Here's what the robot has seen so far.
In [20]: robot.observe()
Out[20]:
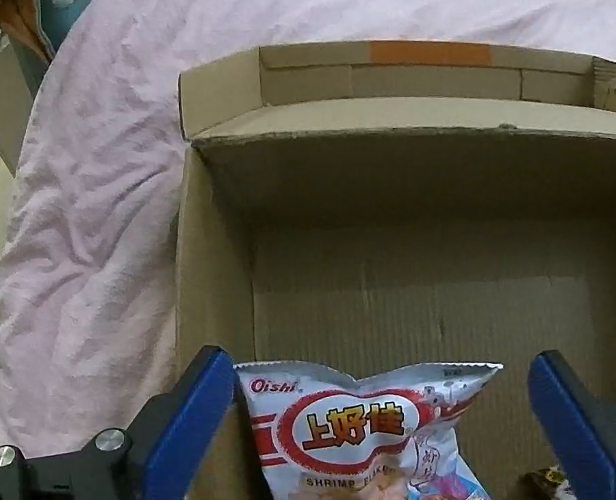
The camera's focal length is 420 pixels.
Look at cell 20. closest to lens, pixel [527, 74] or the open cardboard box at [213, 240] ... The open cardboard box at [213, 240]
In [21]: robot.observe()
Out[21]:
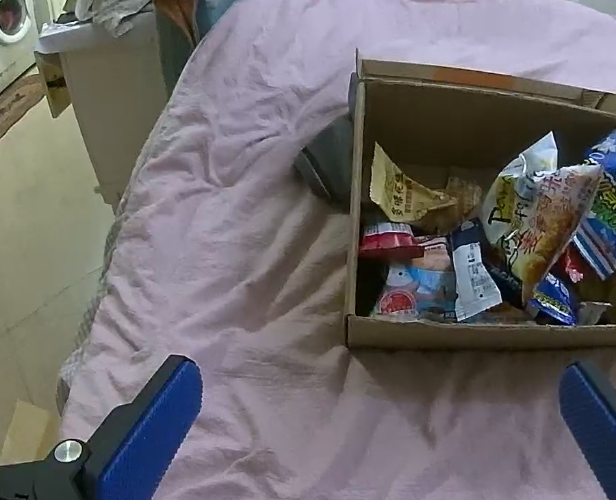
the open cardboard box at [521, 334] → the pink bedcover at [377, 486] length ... 13 cm
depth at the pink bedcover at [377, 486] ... 23 cm
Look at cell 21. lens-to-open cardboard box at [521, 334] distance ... 23 cm
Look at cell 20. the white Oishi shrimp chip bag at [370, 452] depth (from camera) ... 16 cm
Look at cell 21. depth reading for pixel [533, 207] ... 24 cm
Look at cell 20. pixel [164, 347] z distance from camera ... 25 cm
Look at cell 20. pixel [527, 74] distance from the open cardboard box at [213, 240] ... 28 cm
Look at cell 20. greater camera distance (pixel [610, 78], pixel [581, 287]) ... Pixel [610, 78]
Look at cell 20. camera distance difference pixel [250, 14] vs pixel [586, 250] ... 22 cm
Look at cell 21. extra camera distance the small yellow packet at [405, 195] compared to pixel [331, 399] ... 5 cm
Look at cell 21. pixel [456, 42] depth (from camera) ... 75 cm
